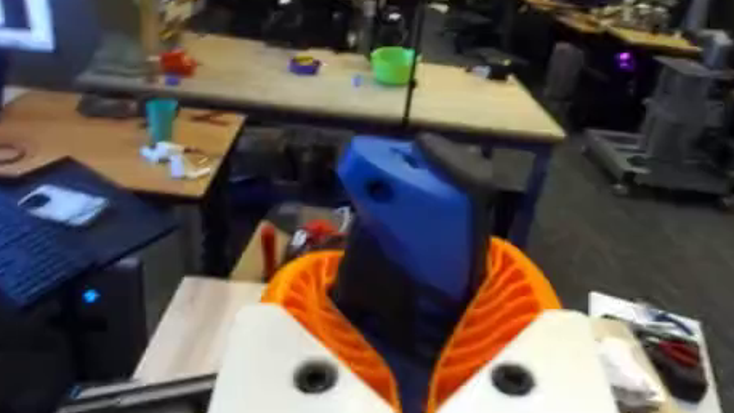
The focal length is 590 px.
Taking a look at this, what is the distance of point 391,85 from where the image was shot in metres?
2.664

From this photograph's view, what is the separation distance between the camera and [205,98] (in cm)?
222.1

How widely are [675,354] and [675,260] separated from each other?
2133mm

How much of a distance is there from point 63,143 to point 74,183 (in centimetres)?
51.6

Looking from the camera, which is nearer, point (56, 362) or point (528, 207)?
point (56, 362)

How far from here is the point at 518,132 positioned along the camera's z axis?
2356 millimetres

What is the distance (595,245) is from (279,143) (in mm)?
1839

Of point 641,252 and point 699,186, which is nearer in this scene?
point 641,252

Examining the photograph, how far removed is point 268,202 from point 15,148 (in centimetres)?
128.5

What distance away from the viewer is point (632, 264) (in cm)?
311.1

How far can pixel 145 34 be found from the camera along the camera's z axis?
2.315 meters

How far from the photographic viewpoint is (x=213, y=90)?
2269 mm

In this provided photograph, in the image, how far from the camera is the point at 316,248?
1220 millimetres

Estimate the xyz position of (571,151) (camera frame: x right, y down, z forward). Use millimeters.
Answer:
(1627, -441, 4600)

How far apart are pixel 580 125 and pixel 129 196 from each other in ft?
14.970

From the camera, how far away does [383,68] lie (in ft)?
8.658

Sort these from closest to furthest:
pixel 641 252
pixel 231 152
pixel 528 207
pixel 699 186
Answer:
1. pixel 231 152
2. pixel 528 207
3. pixel 641 252
4. pixel 699 186

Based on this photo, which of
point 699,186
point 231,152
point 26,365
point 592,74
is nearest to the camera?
point 231,152

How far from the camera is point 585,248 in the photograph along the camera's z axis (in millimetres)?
3197

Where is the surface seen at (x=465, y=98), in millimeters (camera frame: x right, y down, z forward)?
(452, -496, 2673)

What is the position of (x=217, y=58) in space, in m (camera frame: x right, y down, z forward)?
(-0.663, -0.659, 2.655)

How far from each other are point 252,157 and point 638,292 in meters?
2.087

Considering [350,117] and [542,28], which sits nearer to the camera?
[350,117]
